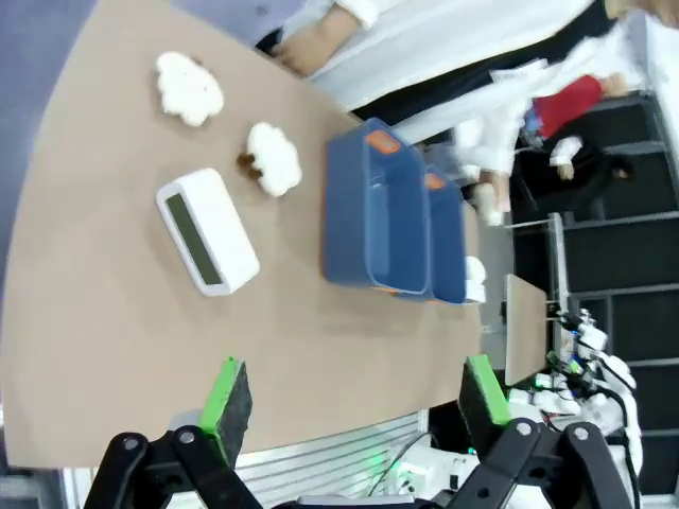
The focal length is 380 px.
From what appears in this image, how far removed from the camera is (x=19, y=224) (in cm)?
27.5

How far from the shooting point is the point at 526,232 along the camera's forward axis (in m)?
4.83

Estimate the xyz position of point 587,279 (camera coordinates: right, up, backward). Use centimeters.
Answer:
(313.5, -24.2, -417.0)

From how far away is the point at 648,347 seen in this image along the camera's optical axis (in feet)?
11.48

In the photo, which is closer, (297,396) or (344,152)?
(297,396)

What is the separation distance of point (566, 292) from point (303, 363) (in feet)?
15.74

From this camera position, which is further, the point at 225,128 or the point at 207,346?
the point at 225,128

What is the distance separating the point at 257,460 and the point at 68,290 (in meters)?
0.49

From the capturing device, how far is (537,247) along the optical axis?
15.465 ft

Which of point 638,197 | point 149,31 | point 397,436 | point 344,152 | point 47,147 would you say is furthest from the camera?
point 638,197

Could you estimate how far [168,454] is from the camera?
9.0cm

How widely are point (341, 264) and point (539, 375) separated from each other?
253.7 cm

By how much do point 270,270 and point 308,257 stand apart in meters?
0.08

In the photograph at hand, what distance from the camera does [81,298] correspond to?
322 millimetres

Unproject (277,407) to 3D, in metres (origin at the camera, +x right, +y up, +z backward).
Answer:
(-0.087, -0.207, -0.509)

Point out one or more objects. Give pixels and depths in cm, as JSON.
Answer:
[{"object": "tan table", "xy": [96, 350], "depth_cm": 32.9}]

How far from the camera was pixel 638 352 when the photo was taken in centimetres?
358.7

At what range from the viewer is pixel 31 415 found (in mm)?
262
